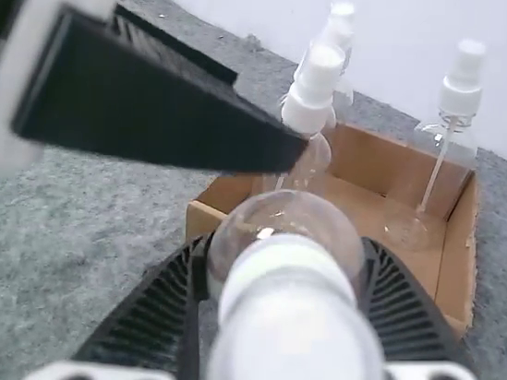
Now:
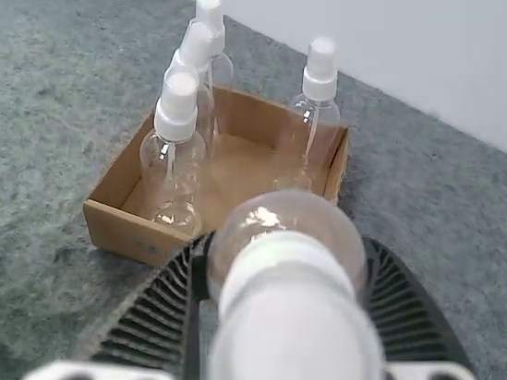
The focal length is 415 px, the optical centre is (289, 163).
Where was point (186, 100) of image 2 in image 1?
[326, 75]
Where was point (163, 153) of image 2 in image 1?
hidden
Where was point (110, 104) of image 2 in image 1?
hidden
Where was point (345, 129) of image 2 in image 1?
[473, 172]
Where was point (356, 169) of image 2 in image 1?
[478, 227]
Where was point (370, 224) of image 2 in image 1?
[506, 290]
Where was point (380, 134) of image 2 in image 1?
[502, 194]
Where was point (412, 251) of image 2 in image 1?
out of view
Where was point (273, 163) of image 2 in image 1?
[382, 208]
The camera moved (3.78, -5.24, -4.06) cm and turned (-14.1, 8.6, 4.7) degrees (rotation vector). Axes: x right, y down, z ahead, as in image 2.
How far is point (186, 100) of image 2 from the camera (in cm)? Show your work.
Match in image 1: (326, 75)
Lens distortion: small
Corrected for the turn = (326, 75) rotated by (14.1, -8.6, -4.7) degrees = (251, -40)
Parallax in y = -40 - 100 = -140 px
Pixels from centre = -40 - 163 = -203 px
Depth = (focal length * move down - pixels from centre * move ahead) / parallax = (415 * (-5.24) - (-203) * (-4.06)) / (-140) = (-2174.6 - 824.18) / (-140) = -2998.78 / (-140) = 21.4 cm
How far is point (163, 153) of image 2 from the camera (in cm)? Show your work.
Match in image 1: hidden, so can't triangulate
Depth by eye ~ 24.9 cm
